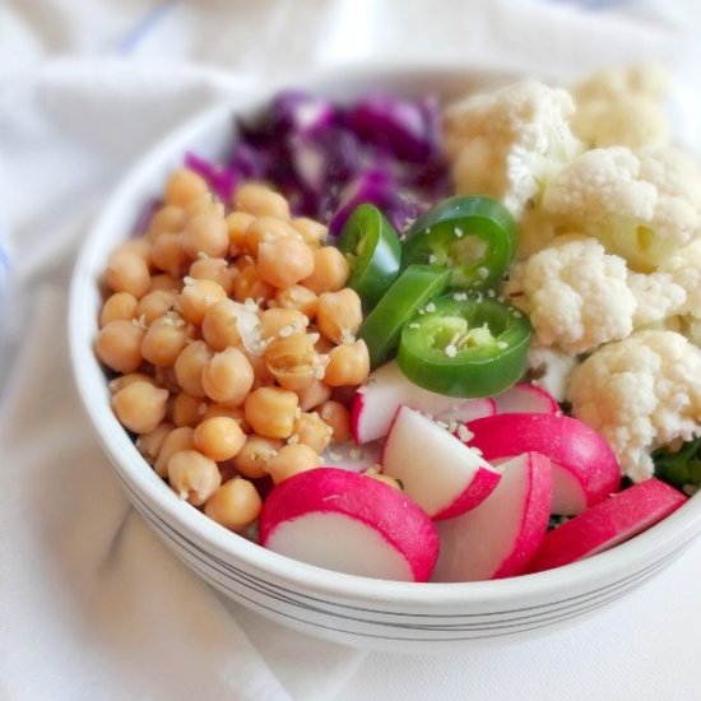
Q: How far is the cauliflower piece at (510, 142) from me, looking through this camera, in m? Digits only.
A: 0.320
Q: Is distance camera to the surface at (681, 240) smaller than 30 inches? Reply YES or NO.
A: YES
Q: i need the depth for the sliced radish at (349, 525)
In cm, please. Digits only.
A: 26.9
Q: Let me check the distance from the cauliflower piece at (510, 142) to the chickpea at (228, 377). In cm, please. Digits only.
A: 8.4
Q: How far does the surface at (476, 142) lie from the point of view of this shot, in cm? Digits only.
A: 33.5
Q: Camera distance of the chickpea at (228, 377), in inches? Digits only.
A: 11.4
